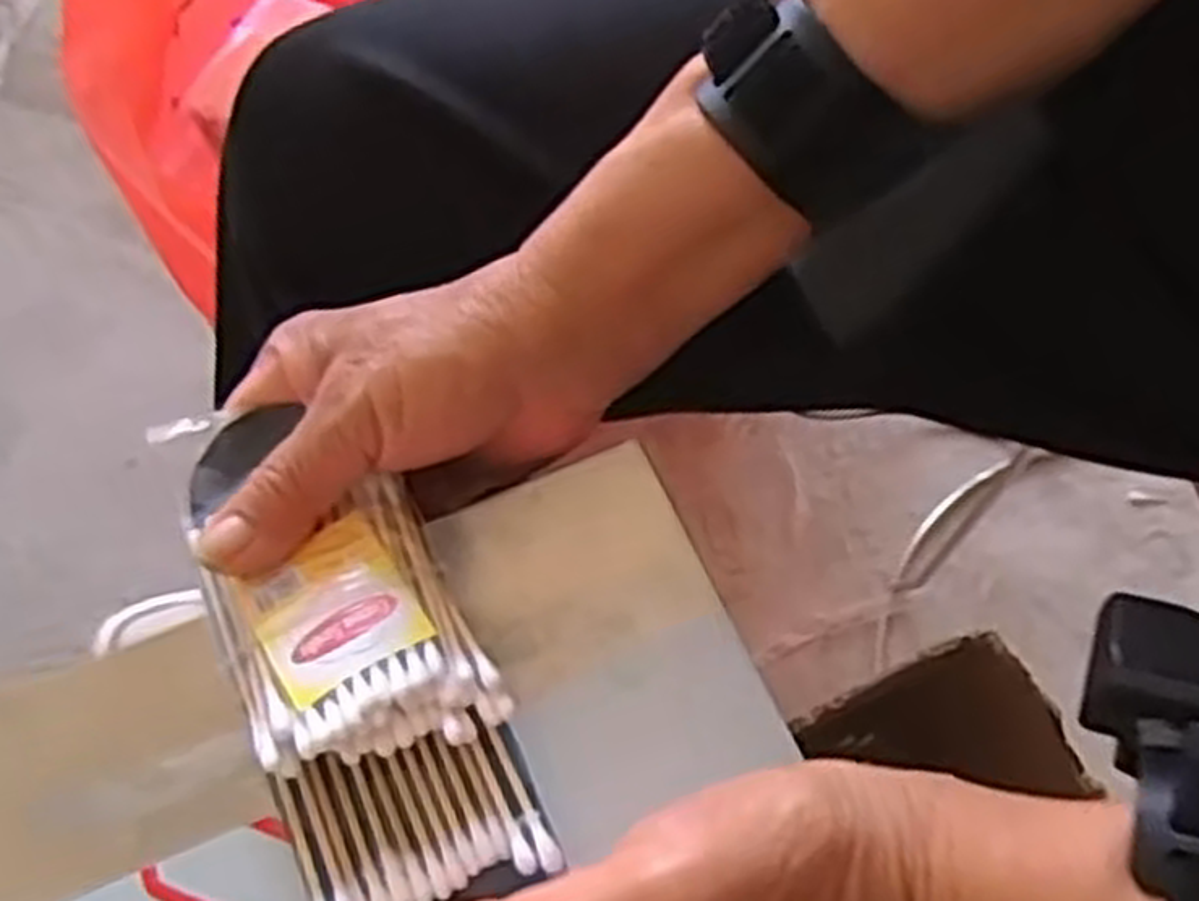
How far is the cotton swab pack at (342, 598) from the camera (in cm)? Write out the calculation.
Opposite edges: (265, 407), (388, 756)
Physical span ≈ 9.6 cm
Apparent span = sqrt((388 - 265)^2 + (756 - 407)^2) = 370 px
Focal length ≈ 1270 px
Distance from the camera = focal length * physical span / apparent span = 1270 * 9.6 / 370 = 33.0 cm
